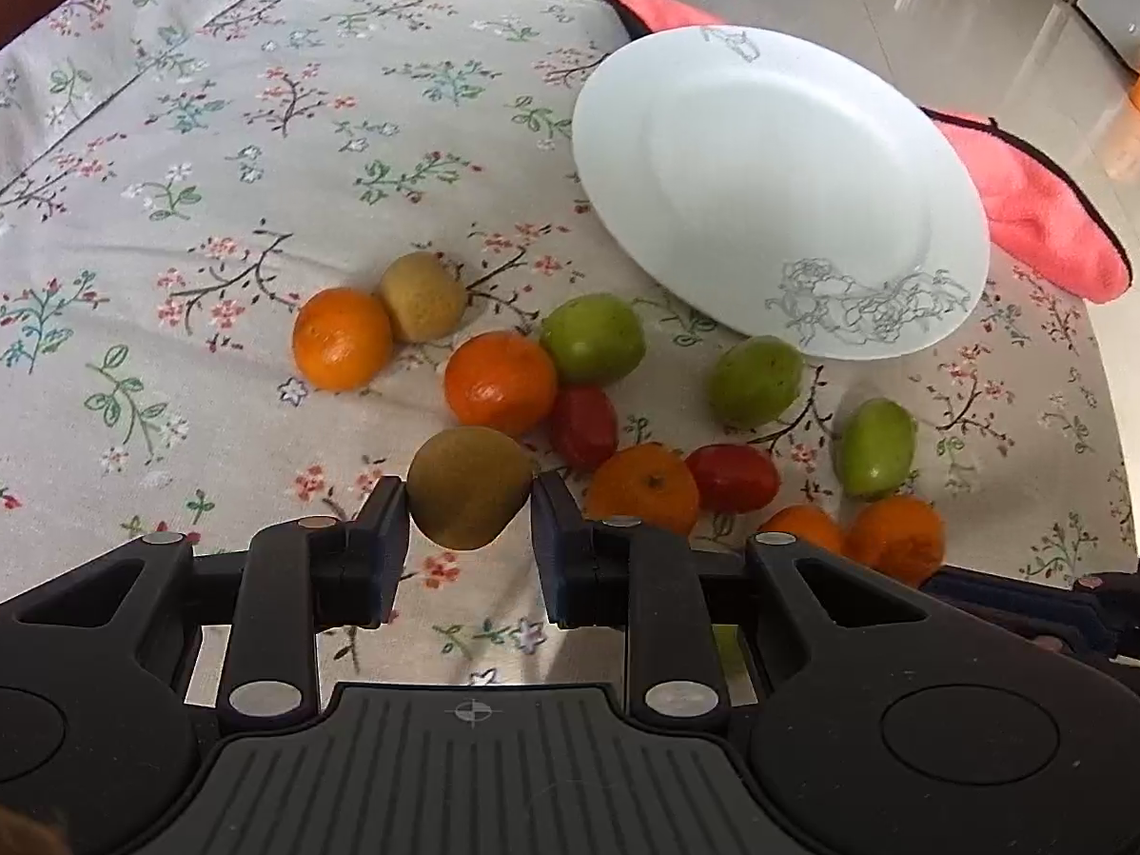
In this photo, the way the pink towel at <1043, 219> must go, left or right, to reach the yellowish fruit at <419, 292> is left.
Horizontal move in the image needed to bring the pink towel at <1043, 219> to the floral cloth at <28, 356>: left.
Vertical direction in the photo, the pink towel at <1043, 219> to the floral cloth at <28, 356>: down.
